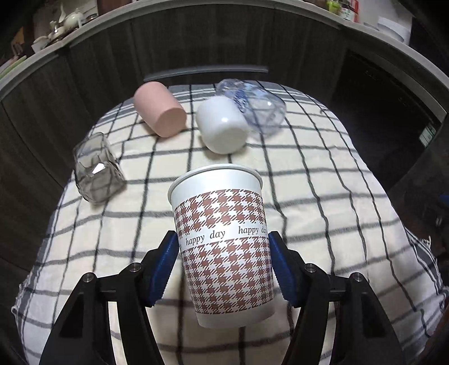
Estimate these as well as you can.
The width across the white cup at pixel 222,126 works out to 6 cm.
